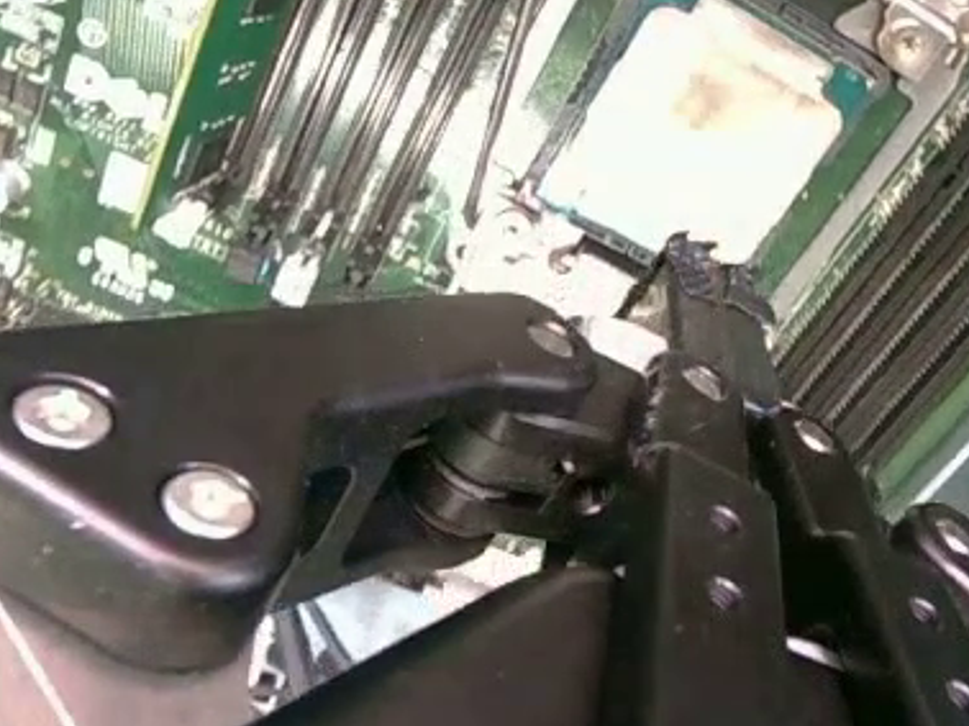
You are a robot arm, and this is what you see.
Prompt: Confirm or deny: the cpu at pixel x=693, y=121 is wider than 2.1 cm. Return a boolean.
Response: true

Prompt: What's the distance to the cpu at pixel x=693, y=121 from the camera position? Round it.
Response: around 19 cm

